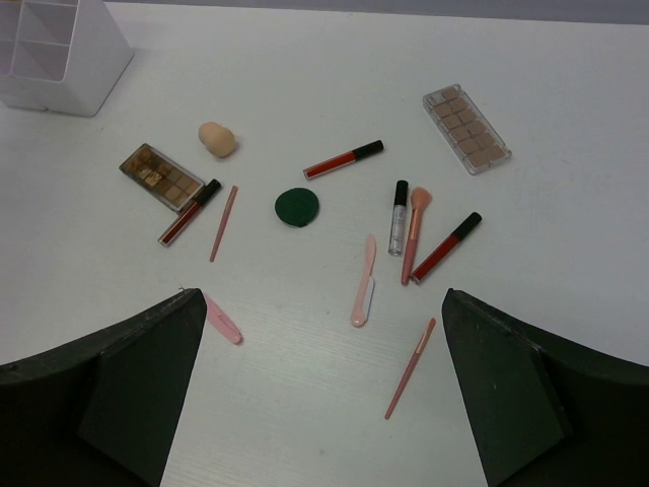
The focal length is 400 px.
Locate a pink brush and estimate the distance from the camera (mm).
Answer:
(416, 228), 435 mm

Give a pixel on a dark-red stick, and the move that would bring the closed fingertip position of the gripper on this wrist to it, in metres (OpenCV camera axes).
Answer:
[191,210], offset (-0.159, -0.059, 0.340)

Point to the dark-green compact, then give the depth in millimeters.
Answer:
(296, 207), 471 millimeters

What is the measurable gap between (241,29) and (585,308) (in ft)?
2.017

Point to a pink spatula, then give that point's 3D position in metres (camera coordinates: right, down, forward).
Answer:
(362,294), at (0.043, 0.055, 0.419)

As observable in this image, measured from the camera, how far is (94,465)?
80mm

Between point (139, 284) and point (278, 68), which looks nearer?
point (139, 284)

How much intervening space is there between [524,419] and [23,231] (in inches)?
24.58

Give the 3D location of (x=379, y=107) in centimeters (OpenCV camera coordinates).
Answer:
(7.8, -17.8, 52.7)

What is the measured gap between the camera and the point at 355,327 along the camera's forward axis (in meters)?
0.406

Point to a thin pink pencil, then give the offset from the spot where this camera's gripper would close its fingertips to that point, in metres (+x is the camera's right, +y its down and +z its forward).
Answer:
(223,222), offset (-0.118, -0.044, 0.334)

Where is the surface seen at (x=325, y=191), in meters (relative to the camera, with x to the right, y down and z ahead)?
(0.005, -0.061, 0.482)

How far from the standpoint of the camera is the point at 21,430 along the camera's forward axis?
6.2 cm

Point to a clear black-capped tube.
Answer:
[399,216]

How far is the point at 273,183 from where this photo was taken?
49.9 cm

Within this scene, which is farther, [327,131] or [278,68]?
[278,68]

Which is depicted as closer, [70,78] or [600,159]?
[600,159]

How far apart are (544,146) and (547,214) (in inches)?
3.61

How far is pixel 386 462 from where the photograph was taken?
350mm

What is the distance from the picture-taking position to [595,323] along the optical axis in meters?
0.373

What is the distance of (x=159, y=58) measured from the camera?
25.19 inches

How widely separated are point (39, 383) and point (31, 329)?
1.632 ft

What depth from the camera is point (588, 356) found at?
8.2cm
